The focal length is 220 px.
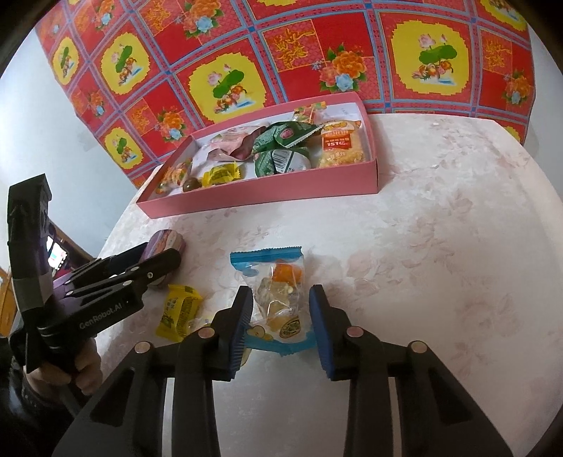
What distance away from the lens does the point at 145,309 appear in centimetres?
16.7

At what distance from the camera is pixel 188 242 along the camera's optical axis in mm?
200

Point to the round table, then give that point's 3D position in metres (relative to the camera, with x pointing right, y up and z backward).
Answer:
(440, 246), at (0.106, -0.007, -0.117)

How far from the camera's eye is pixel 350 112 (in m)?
0.250

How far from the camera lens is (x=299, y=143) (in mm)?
196

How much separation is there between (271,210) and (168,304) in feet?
0.379

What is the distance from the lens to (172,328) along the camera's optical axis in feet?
0.423

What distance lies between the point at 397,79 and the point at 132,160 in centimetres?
53.0

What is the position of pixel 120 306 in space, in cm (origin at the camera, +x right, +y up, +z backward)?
(-10.1, -4.4, -10.2)

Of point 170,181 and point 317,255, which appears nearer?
point 317,255

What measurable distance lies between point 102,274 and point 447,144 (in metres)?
0.378

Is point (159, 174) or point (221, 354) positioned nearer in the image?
point (221, 354)

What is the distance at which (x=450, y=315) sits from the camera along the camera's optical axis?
91mm

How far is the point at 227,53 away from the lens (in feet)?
0.683

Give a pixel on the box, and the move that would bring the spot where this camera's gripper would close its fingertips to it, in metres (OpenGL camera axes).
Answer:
(260, 200), offset (-0.020, 0.068, -0.063)

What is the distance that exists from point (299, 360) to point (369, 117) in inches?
11.18

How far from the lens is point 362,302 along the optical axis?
117 millimetres

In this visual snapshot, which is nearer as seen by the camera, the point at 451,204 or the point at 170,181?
the point at 451,204

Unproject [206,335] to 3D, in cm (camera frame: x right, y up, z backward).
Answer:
(-2.9, -3.8, -7.4)

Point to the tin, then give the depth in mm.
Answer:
(167, 243), 185 mm

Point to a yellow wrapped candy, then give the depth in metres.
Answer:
(179, 313), 0.133 metres
